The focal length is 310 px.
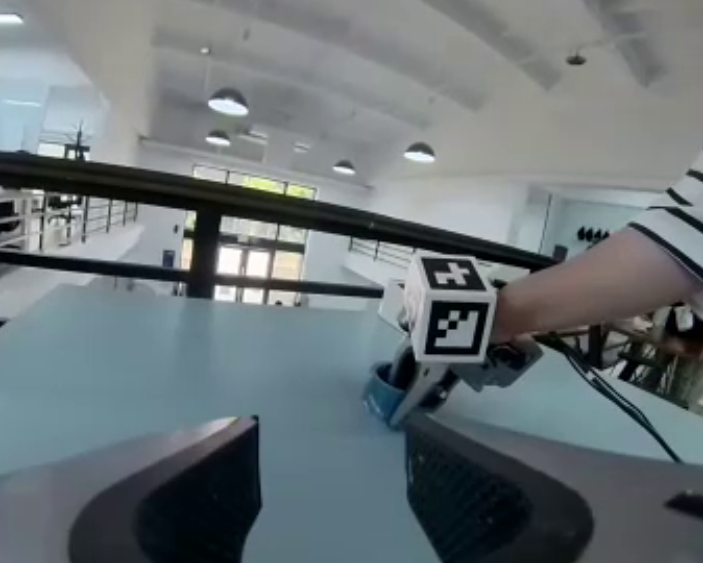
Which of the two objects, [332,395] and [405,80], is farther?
[405,80]

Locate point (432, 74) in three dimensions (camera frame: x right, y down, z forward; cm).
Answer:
(136.3, -340.7, 450.2)

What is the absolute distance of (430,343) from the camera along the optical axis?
0.267 m

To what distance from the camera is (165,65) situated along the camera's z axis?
4437 mm

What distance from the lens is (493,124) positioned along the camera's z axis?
16.157 ft

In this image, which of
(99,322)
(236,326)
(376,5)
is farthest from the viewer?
(376,5)

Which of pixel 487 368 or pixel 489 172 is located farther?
pixel 489 172

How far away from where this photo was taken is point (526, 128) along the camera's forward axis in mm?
4493

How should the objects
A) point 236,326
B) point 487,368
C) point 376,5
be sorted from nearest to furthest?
point 487,368
point 236,326
point 376,5

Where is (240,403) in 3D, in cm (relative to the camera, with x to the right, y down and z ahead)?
(-13.2, 14.8, 35.6)

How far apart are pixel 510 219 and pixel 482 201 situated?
601mm

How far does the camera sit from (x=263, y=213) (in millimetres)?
756

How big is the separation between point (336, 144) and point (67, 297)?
21.388 feet

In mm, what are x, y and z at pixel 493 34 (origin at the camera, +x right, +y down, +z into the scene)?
(1875, -3191, 3226)

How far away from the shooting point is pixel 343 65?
454.6 cm

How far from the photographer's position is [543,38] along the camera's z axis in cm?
306.1

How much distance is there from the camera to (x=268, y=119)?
578.1 centimetres

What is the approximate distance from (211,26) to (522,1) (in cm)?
425.7

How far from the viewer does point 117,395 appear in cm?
29.8

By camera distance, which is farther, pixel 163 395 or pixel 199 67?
pixel 199 67

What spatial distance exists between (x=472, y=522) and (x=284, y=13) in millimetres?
5135

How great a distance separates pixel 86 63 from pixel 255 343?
4109 millimetres

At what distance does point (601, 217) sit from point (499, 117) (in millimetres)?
2600
